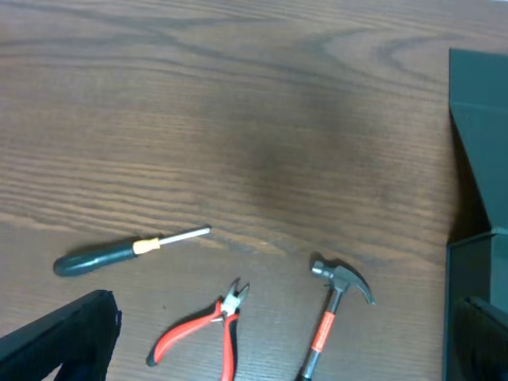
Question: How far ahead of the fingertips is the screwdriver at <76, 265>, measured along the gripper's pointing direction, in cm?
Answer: 19 cm.

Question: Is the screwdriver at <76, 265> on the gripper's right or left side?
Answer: Left.

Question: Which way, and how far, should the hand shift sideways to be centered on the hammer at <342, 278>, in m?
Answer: 0.05 m to the right.

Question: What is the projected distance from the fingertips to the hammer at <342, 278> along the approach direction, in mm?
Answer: 187 mm.

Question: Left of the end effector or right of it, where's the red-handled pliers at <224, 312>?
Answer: Left.

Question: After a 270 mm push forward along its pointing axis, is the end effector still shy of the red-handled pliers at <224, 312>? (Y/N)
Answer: N.

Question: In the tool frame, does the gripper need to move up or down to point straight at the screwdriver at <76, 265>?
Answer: Down.

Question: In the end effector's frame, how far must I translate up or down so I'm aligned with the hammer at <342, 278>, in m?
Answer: 0.15 m down.

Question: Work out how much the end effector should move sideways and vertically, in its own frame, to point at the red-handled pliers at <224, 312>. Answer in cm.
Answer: 6 cm to the left, 17 cm down.

